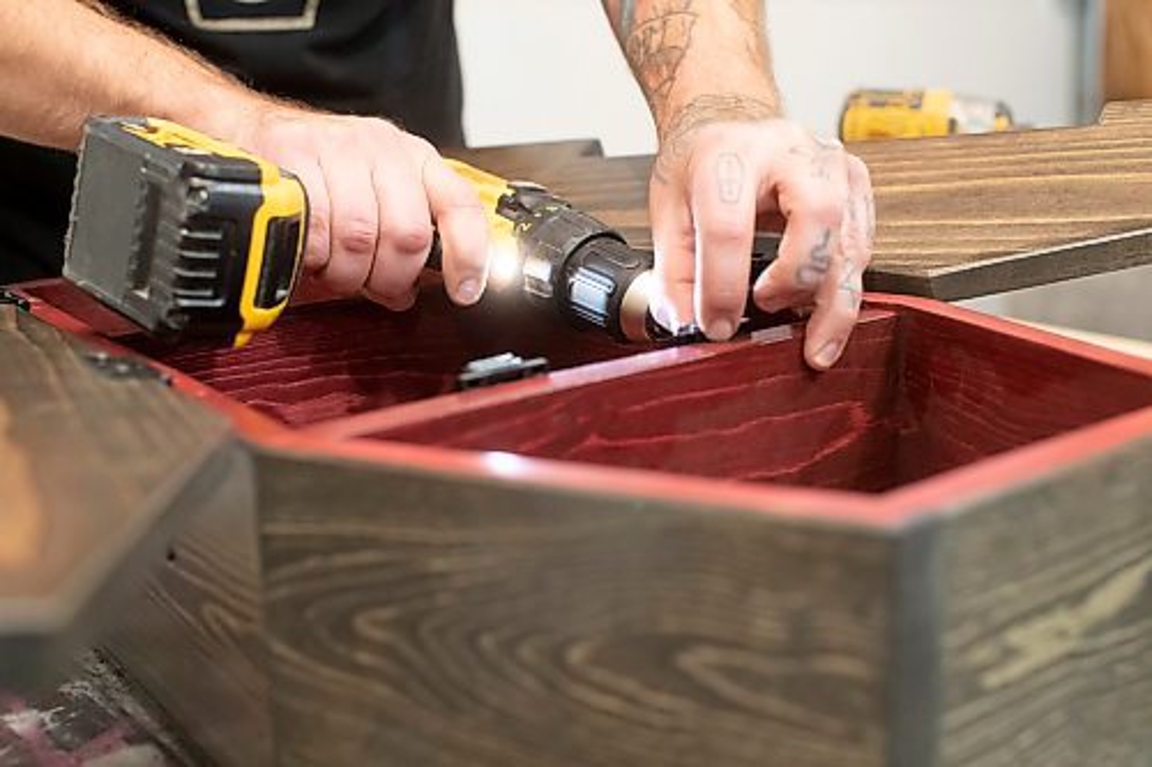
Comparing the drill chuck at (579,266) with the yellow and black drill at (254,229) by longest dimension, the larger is the yellow and black drill.
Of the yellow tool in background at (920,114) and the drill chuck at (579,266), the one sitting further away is the yellow tool in background.
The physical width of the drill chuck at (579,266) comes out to 4.1 centimeters.
